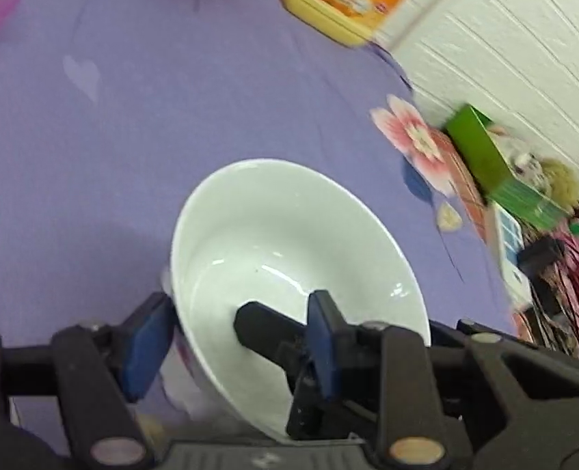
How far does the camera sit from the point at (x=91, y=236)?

Approx. 271 mm.

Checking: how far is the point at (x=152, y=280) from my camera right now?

Approx. 281 mm.

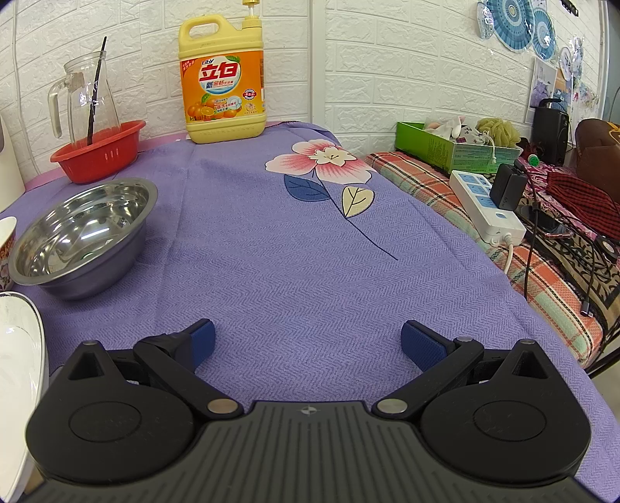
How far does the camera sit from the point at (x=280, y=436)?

Approx. 47 mm.

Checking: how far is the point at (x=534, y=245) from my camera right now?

Approx. 347 mm.

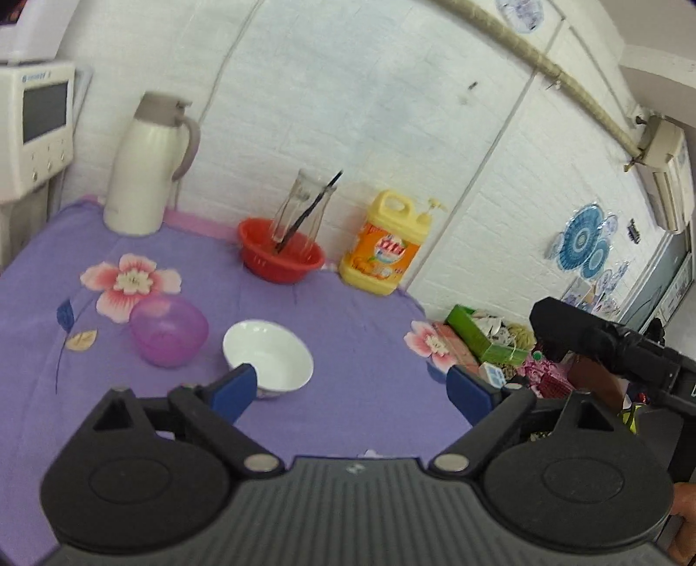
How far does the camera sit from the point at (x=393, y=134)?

Approx. 677 mm.

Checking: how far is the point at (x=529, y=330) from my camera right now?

Approx. 1026 mm.

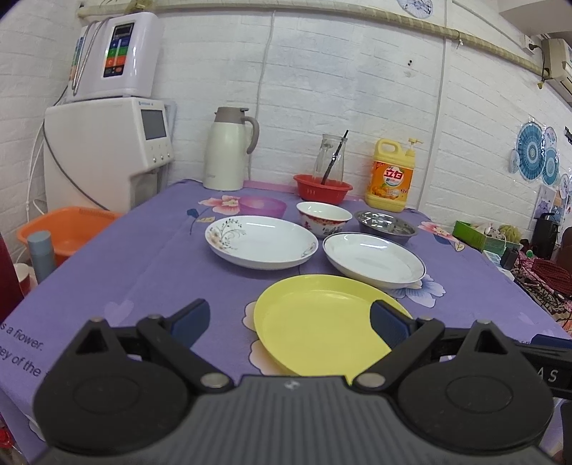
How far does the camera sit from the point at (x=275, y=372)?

Approx. 216 mm.

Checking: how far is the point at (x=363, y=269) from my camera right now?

Approx. 420 mm.

